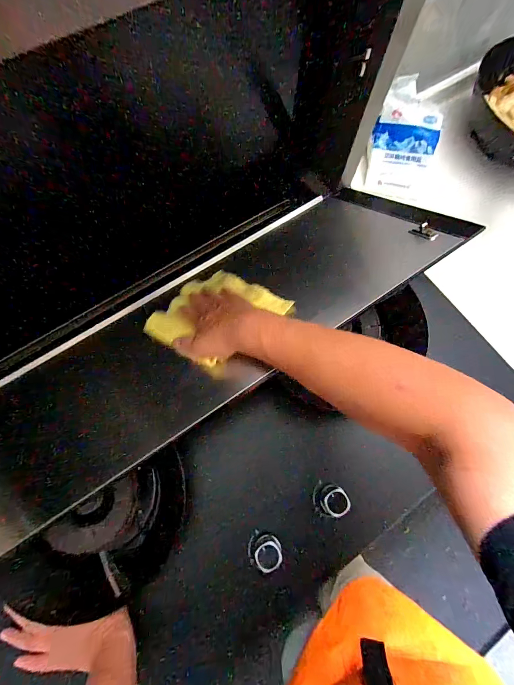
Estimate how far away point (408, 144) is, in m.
0.560
